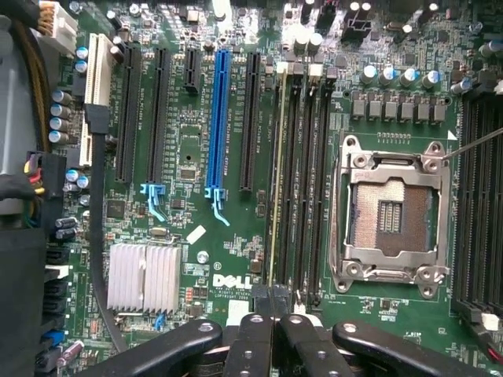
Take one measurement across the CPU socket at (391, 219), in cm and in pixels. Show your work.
Physical size ≈ 8.3 cm
Opposite edges: (387, 281), (396, 153)
Apparent size = √((396 - 387)² + (281 - 153)²) = 128 px
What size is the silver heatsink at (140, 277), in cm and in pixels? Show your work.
Physical size ≈ 4.5 cm
Opposite edges: (108, 276), (178, 280)
Apparent size = √((178 - 108)² + (280 - 276)²) = 70 px
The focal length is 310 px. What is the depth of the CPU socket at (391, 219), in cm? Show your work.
Distance from the camera = focal length · physical size / apparent size = 310 · 8.3 / 128 = 20.1 cm
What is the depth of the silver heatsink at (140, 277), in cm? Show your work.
Distance from the camera = focal length · physical size / apparent size = 310 · 4.5 / 70 = 19.9 cm
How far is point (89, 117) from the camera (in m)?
0.19
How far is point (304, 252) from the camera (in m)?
0.20
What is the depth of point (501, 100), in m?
0.19
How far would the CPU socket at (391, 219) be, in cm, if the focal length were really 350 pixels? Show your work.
Distance from the camera = focal length · physical size / apparent size = 350 · 8.3 / 128 = 22.7 cm
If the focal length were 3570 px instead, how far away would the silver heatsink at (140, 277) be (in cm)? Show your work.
Distance from the camera = focal length · physical size / apparent size = 3570 · 4.5 / 70 = 229.5 cm
